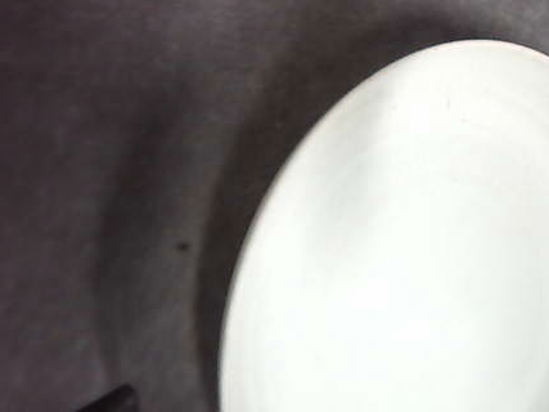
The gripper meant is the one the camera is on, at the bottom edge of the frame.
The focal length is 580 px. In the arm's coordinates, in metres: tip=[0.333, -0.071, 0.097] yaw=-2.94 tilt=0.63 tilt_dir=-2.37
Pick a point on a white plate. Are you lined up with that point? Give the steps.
White plate: at (448, 260)
Going straight down, the gripper lands at: (250, 349)
Error right in the picture ≈ 0.089 m
Error up in the picture ≈ 0.025 m
Picture right, in the arm's axes = (cos(yaw), sin(yaw)) = (cos(-2.94), sin(-2.94)) = (-0.980, -0.200)
Picture up, in the arm's axes = (-sin(yaw), cos(yaw)) = (0.200, -0.980)
Move = error right * picture right + error up * picture up = 0.089 * (-0.980, -0.200) + 0.025 * (0.200, -0.980) = (-0.082, -0.042) m
Goal = tip + move = (0.333, -0.071) + (-0.082, -0.042) = (0.251, -0.113) m
Length of the move = sqrt((-0.082)^2 + (-0.042)^2) = 0.092 m
Lined up (within 0.02 m)? 0.092 >= 0.02, so no
